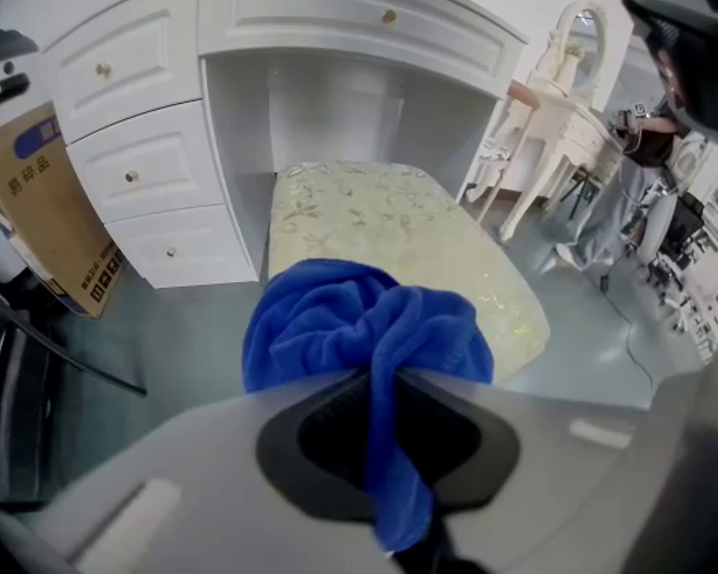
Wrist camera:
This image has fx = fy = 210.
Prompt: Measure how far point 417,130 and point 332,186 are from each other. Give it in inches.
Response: 26.9

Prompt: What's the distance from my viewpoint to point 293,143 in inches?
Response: 31.4

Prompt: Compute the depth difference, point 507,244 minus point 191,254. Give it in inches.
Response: 18.4

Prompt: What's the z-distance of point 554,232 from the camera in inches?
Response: 45.5

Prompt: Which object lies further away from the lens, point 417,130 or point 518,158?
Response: point 518,158

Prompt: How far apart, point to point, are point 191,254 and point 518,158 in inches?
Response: 73.2

